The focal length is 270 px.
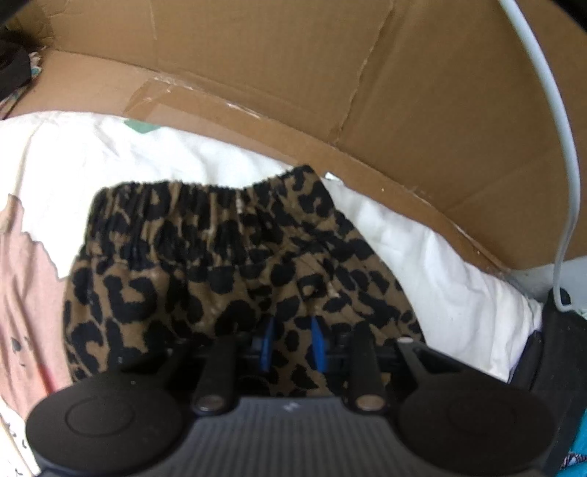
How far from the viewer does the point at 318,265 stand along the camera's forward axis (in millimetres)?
145

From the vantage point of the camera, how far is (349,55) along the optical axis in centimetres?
14.2

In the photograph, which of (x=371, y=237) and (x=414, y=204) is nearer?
(x=371, y=237)

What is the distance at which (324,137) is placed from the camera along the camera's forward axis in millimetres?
225

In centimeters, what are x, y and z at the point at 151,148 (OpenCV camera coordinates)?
(-10.8, -8.2, 17.4)

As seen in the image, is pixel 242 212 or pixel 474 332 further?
pixel 474 332

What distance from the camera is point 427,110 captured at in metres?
0.15

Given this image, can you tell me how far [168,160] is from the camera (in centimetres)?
17.4

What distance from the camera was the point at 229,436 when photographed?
4.7 cm

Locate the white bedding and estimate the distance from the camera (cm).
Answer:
(422, 257), 18.2 cm

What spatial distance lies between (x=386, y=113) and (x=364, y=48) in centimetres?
5.5

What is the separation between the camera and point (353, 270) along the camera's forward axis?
0.15m

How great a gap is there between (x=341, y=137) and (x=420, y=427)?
0.735 feet

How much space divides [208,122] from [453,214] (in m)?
0.24

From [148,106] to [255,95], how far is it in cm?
10.4

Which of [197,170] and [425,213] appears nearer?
[197,170]

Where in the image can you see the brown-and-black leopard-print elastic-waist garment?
(235,264)

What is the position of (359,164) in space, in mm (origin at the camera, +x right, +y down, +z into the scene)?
(57, -77, 212)

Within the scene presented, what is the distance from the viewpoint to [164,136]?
178 millimetres
